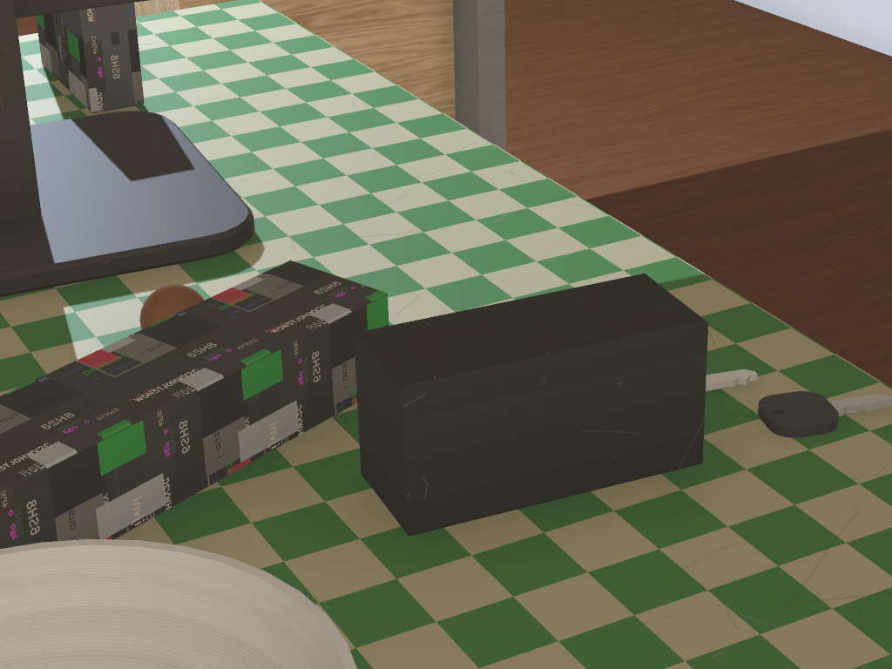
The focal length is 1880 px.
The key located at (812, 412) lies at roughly 63 cm from the camera.
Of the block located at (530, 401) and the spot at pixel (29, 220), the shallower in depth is the block located at (530, 401).
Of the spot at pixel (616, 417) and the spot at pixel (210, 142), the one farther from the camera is the spot at pixel (210, 142).
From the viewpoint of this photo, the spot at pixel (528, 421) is 57 cm away.
